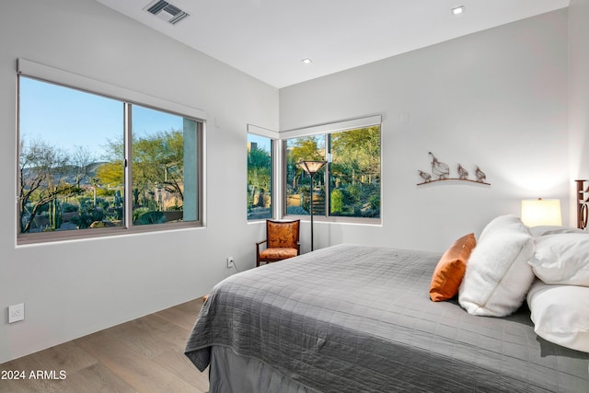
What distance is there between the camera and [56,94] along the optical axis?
2.54 m

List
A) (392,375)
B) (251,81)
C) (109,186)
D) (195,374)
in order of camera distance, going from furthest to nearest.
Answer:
(251,81) → (109,186) → (195,374) → (392,375)

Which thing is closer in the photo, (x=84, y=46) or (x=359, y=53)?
(x=84, y=46)

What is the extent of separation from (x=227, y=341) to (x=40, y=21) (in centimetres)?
279

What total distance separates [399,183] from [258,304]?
273cm

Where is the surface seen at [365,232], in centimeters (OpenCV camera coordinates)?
(94, 47, 397)

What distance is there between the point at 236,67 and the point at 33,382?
3713 mm

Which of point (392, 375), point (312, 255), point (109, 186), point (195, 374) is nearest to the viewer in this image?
point (392, 375)

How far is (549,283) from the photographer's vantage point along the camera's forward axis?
1127 millimetres

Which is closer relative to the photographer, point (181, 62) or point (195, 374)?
point (195, 374)

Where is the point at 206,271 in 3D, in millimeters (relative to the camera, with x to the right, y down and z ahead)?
(-1071, 920, 3678)

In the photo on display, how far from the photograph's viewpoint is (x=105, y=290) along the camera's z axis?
2.74 meters

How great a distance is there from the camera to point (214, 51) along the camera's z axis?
3586 mm

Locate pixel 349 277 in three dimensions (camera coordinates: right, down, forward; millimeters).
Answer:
(328, 486, 1810)

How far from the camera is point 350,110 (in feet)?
13.5

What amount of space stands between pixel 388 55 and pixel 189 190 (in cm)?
295

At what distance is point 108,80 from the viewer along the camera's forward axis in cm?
276

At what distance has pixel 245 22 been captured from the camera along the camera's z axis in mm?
3004

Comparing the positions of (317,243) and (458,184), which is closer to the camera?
(458,184)

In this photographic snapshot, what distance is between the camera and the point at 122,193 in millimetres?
3014

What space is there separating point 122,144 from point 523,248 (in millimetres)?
3261

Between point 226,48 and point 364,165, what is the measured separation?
227 centimetres

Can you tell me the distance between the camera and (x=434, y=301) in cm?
139
